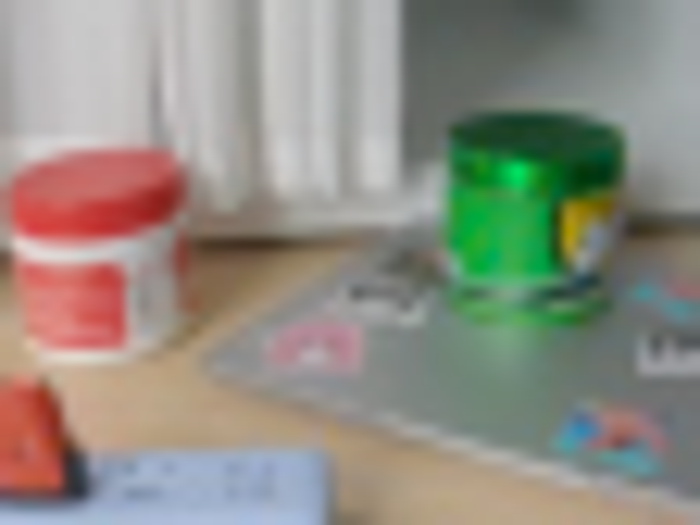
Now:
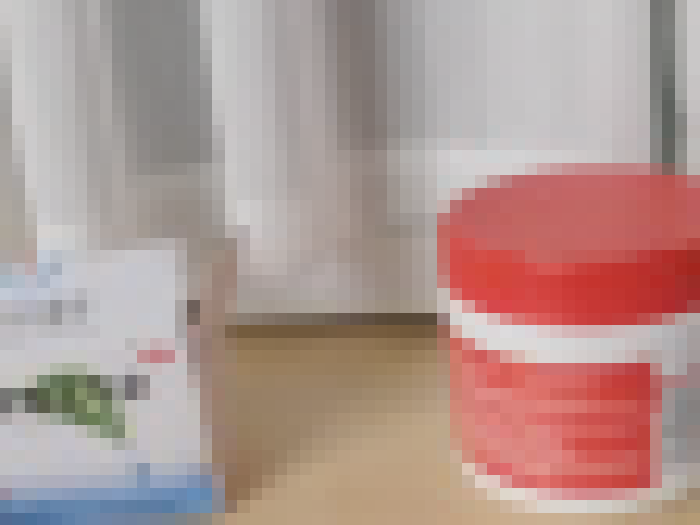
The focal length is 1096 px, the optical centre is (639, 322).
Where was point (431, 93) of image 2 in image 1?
[17, 103]
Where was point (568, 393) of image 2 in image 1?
[73, 285]
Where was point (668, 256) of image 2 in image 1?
[132, 195]
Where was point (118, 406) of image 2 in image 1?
out of view
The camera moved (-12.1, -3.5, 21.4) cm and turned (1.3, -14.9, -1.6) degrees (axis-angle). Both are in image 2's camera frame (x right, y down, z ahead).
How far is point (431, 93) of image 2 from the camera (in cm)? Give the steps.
Same point in image 1: (17, 103)
Lens distortion: too large to triangulate
Depth ~ 41.7 cm
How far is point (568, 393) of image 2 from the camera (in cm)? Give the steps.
Same point in image 1: (73, 285)
Lens distortion: too large to triangulate
Depth ~ 32.6 cm
